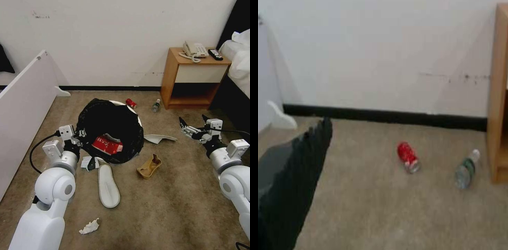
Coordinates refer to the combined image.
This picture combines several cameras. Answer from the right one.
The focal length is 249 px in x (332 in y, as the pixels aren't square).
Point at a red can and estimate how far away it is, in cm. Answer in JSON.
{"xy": [407, 156], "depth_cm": 99.6}
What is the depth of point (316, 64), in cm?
124.6
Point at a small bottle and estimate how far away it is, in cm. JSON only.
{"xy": [466, 171], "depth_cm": 91.0}
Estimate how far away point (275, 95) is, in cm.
128.3
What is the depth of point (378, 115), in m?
1.27
